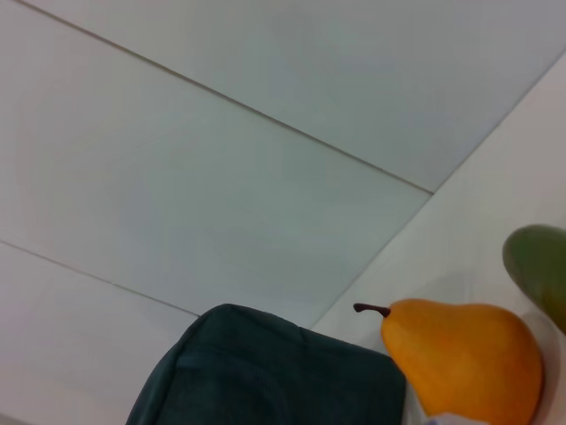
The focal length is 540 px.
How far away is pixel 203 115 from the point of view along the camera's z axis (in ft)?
1.63

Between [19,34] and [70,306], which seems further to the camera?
[70,306]

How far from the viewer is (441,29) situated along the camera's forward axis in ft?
1.34

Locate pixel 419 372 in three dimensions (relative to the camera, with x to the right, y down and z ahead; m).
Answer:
(0.070, 0.082, 0.279)

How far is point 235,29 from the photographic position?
431mm

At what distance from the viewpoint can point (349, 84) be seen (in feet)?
1.48

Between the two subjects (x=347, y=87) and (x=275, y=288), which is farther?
(x=275, y=288)

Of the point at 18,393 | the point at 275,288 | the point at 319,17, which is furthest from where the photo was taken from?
the point at 18,393

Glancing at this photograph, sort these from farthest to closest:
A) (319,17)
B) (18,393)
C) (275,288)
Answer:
(18,393) → (275,288) → (319,17)

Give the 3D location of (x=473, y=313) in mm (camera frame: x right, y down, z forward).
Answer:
(102, 54, 290)

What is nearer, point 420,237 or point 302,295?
point 420,237

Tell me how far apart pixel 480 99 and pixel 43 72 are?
1.246 ft

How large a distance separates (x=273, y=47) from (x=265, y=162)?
0.401 ft

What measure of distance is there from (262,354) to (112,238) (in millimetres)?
341

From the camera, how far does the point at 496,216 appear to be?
0.40m

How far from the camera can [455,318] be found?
0.29m

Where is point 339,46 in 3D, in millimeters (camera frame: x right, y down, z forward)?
(45, -131, 429)

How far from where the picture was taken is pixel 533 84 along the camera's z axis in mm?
431

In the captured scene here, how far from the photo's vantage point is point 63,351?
901mm

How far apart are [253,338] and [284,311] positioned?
343mm

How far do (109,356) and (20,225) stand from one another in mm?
321

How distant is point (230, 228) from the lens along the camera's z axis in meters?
0.61

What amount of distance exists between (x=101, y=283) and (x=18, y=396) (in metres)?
0.53
